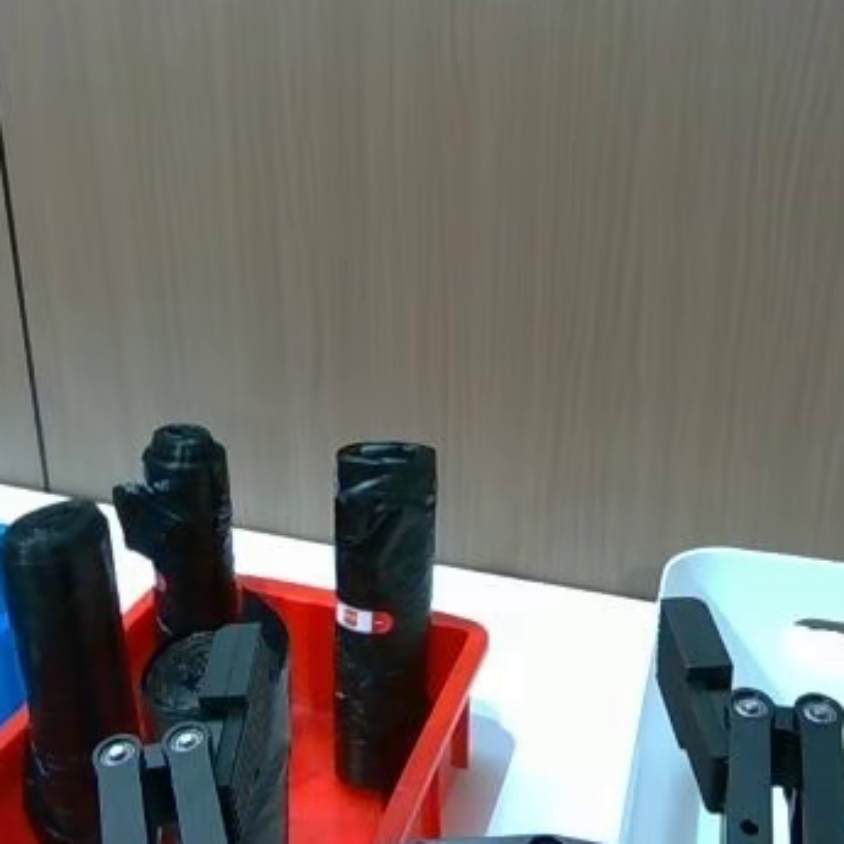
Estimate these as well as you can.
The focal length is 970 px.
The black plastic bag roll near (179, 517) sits 44.5 cm from the camera.
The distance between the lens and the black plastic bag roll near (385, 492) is 41.9 cm.
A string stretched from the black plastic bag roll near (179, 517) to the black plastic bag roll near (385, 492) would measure 10.2 cm.
